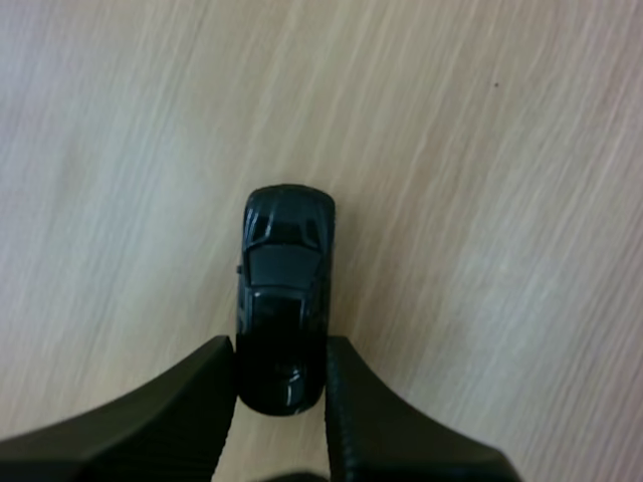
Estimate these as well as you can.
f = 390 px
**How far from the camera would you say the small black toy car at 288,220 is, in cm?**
Approx. 10.8 cm.

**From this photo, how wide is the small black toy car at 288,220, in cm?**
Approx. 2.6 cm.

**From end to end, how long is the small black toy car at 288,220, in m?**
Approx. 0.066 m.

